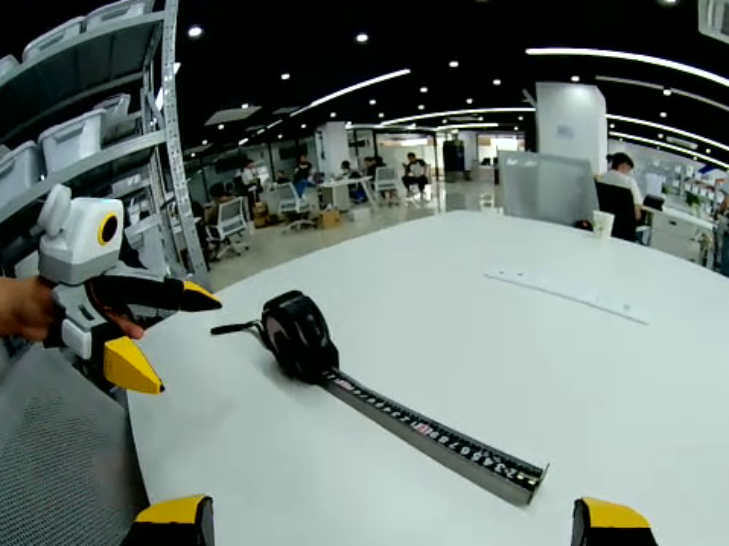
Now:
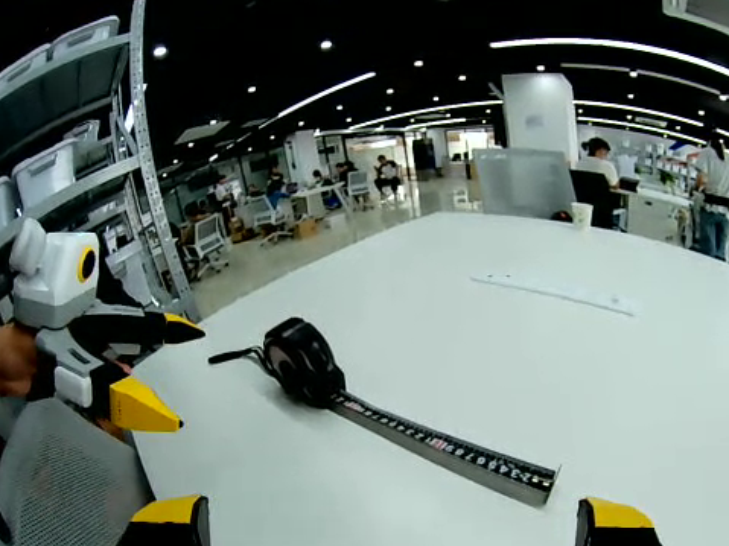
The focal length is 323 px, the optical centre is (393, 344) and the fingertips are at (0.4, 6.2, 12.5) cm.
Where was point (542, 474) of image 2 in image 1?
[528, 471]
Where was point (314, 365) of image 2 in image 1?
[307, 339]
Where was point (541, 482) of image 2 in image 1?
[526, 480]
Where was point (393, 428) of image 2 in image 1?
[380, 409]
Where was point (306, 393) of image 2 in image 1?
[298, 367]
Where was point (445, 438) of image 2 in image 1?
[430, 424]
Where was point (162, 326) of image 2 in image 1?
[179, 293]
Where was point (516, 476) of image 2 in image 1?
[501, 471]
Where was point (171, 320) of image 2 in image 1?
[189, 288]
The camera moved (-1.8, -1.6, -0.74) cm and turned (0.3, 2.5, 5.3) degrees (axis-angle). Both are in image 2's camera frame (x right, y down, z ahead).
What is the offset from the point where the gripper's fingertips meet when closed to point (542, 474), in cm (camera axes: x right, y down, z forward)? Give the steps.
Same point in image 1: (528, 471)
Lens distortion: too large to triangulate
Depth by eye ≈ 20.9 cm
Right of the camera ≈ 11.1 cm
Down from the camera ≈ 9.7 cm
Offset = (right, down, depth) − fingertips = (11.1, 9.7, 20.9) − (0.4, 6.2, 12.5) = (10.7, 3.5, 8.4) cm
If I closed now, would that point be between the fingertips? no
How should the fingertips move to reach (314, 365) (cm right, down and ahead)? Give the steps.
Same point in image 1: (307, 339)
Lens distortion: small
Without the rotation = (307, 339) rotated by (-0.3, -2.5, -5.3) degrees = (292, 349)
Shift in x = 292 − 314 = -22 px
Pixels from centre = 292 − 393 = -101 px
Depth = (focal length × move right − pixels from centre × move ahead) / shift = (323 × (-1.8) − (-101) × (-0.74)) / (-22) = (-581.4 − 74.74) / (-22) = -656.14 / (-22) = 29.8 cm
Right of the camera ≈ -7.5 cm
Down from the camera ≈ 2.0 cm
Offset = (right, down, depth) − fingertips = (-7.5, 2.0, 29.8) − (0.4, 6.2, 12.5) = (-7.9, -4.2, 17.3) cm
If I closed now, would that point be between the fingertips? no
